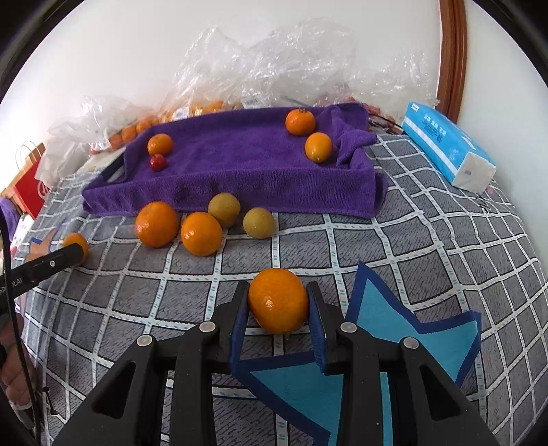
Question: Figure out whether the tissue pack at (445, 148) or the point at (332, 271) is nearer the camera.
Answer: the point at (332, 271)

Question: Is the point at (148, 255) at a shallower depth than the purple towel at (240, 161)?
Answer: yes

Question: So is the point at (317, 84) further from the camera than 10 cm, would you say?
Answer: yes

